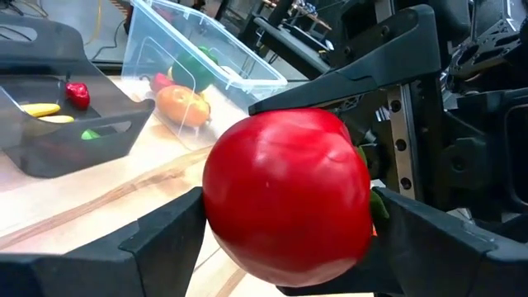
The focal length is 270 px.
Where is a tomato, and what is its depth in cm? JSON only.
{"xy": [286, 180], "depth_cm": 7.8}
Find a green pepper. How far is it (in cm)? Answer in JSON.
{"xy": [187, 63], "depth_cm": 38.3}
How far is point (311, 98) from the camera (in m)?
0.102
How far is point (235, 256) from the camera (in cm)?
9.0
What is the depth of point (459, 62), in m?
0.217
